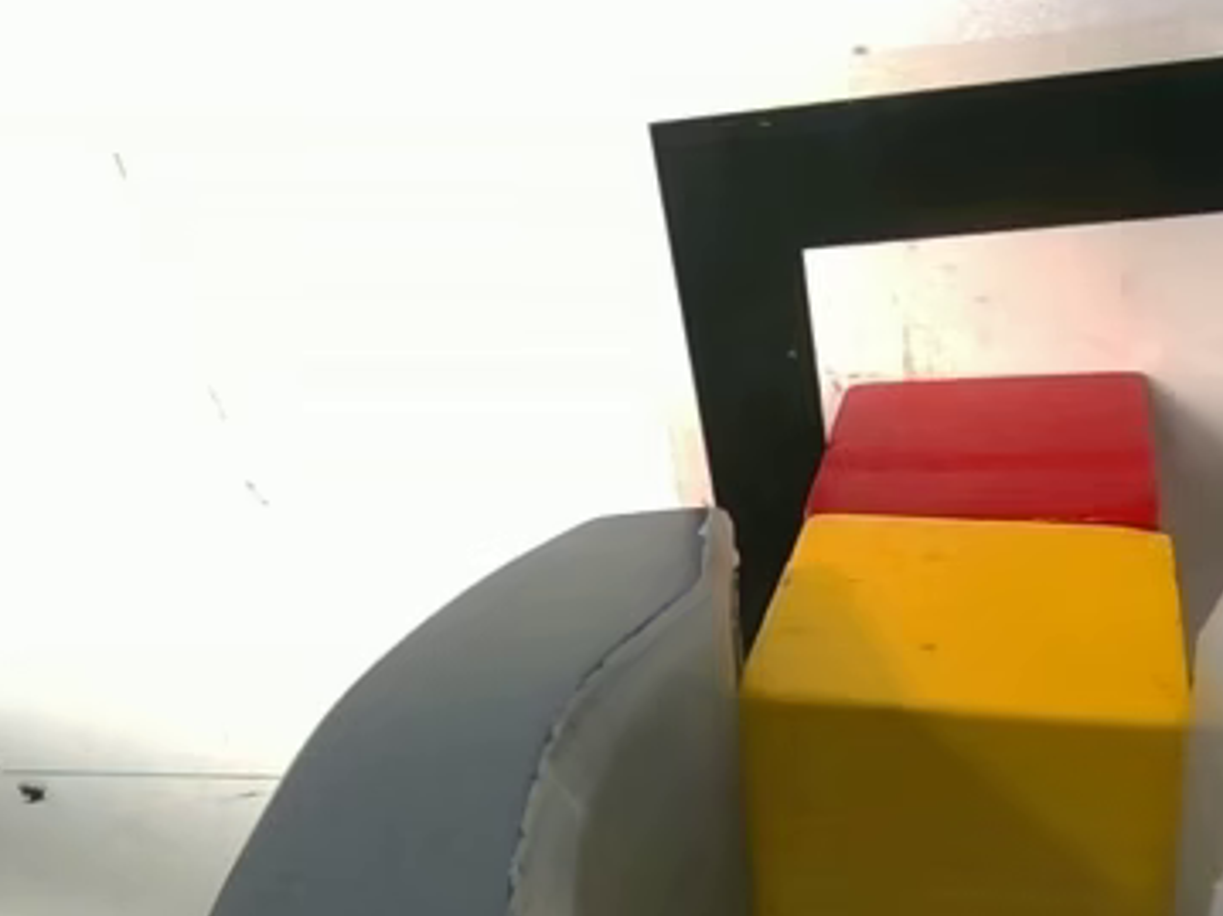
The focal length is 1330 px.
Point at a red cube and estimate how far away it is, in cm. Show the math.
Pixel: (979, 447)
Edges: (829, 437), (1152, 453)
Size in the image = sqrt((1152 - 829)^2 + (453 - 437)^2) = 323 px
Real size ≈ 4.0 cm
Depth = focal length * real size / size in the image = 1330 * 4.0 / 323 = 16.5 cm
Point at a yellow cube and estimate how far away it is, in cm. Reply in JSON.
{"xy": [962, 696], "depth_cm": 11.2}
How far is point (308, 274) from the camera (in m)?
0.193
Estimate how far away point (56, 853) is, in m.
0.281
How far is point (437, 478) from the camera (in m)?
0.208
